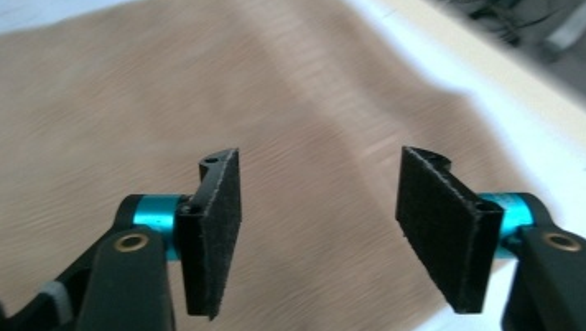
> From this vantage point, how far off is the spot at (69,167)? No need to be exact. Write numbers in words.
Twenty-three centimetres
> From this vantage point, how far off is the spot at (46,236)? No need to be exact. Write numbers in words.
Twenty centimetres
> Ranking the spot at (397,293) and the spot at (545,117) by distance from the camera, which comes out farther?
The spot at (545,117)
> If you stretched a string from the spot at (69,167) straight to the spot at (545,117), how long would it be? No need to be exact. Write numbers in words.
Thirty-four centimetres
> what is distance between the spot at (46,236) and the spot at (514,320)
No need to be exact. Write numbers in words.
Twenty-three centimetres
> What's the straight distance from the spot at (397,293) over to the spot at (483,135)? No need to be exact. Write numbers in words.
Fourteen centimetres
